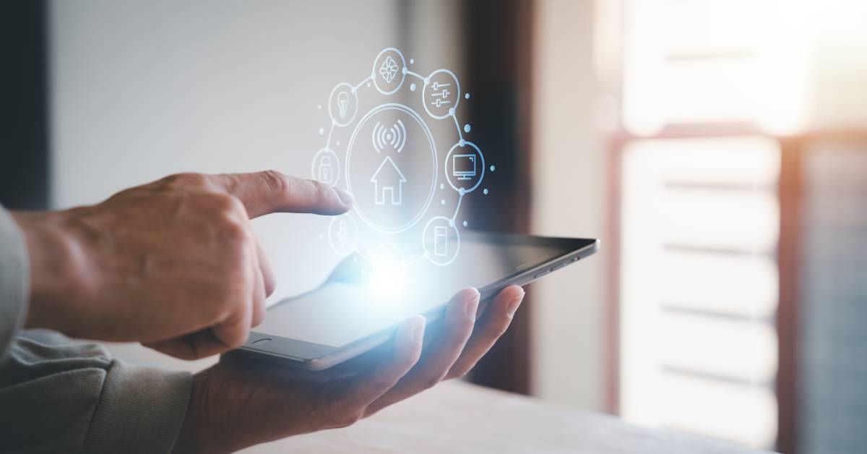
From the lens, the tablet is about 484 millimetres away.
